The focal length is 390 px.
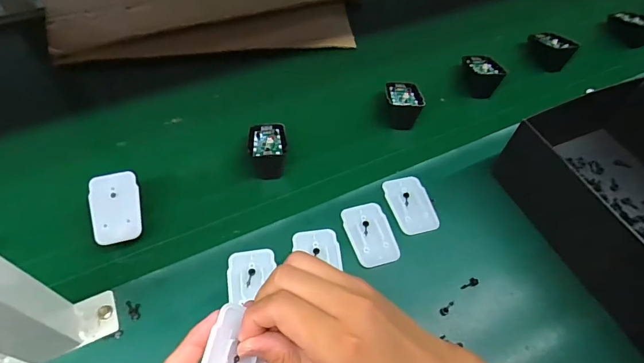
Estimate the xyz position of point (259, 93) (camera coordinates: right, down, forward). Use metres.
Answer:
(-0.086, -0.119, 0.532)

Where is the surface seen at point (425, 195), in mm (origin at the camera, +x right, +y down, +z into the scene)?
(114, 16, 431)

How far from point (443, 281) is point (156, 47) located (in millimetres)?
498

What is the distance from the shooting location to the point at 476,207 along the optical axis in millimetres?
417

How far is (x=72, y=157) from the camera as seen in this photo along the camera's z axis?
44.5 centimetres

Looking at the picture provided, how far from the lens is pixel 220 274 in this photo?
1.210 ft

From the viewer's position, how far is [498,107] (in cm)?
54.3

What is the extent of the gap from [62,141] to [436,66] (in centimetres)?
50.1

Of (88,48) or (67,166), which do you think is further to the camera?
(88,48)

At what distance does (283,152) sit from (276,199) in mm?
52

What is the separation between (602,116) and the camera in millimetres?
498

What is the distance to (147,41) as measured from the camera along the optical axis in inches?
22.45

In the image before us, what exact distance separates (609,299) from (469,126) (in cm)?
24.9

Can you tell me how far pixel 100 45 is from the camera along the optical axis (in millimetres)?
555

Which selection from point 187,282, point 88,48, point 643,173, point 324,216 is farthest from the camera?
point 88,48

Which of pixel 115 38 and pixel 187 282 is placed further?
pixel 115 38

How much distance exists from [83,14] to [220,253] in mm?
455

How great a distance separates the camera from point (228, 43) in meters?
0.586

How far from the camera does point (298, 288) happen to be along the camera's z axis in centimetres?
23.4

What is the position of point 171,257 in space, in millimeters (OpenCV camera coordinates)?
(-148, 74, 384)

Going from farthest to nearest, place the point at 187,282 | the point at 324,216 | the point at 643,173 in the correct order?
the point at 643,173 > the point at 324,216 > the point at 187,282

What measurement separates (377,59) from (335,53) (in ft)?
0.211
